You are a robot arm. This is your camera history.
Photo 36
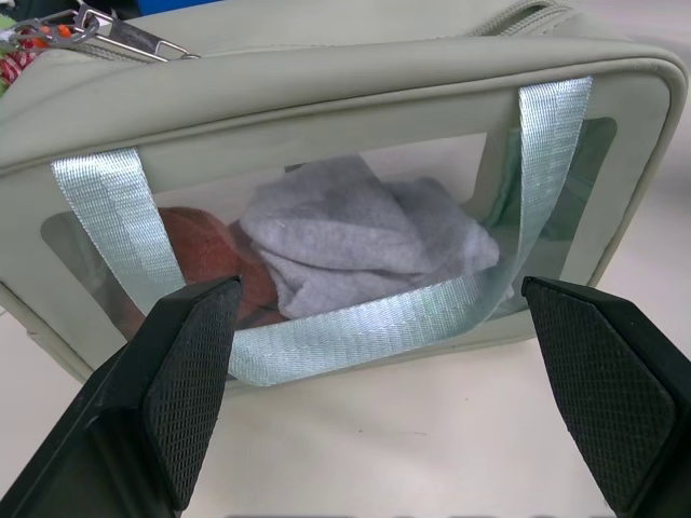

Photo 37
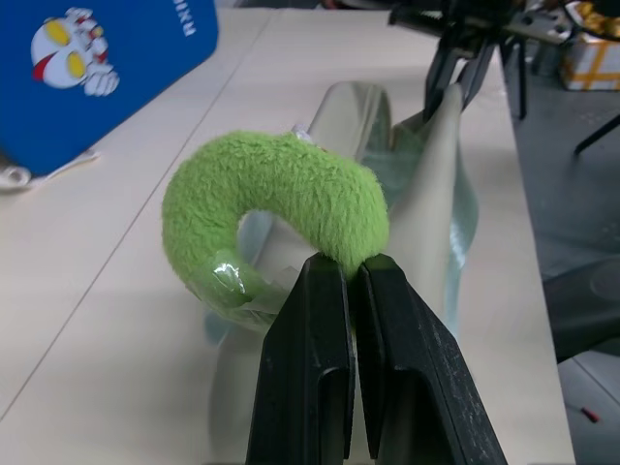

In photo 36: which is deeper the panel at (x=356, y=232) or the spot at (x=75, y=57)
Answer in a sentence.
The more distant is the panel at (x=356, y=232).
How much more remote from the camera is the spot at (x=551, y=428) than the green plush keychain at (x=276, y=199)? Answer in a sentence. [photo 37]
The spot at (x=551, y=428) is 15.2 cm farther back.
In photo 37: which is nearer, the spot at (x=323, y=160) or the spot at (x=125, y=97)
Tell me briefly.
The spot at (x=323, y=160).
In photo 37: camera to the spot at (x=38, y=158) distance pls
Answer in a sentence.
I'd say 41.3 cm.
